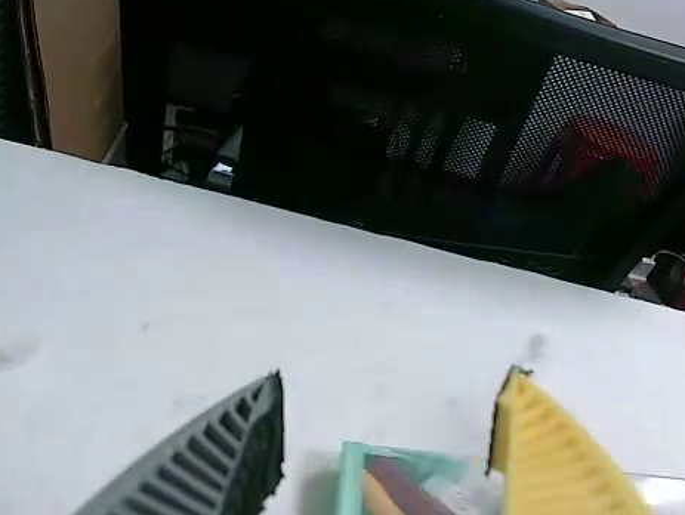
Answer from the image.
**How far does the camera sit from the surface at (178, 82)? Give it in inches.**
I'd estimate 65.6 inches.

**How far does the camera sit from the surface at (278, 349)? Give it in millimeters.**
The camera is 392 millimeters from the surface at (278, 349).

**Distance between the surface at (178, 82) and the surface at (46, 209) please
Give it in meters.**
They're about 1.302 meters apart.

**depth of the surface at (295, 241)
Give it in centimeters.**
The surface at (295, 241) sits about 49.3 centimeters away.

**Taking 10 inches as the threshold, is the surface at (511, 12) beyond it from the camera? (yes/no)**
Yes.

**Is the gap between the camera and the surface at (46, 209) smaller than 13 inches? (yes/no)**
No.

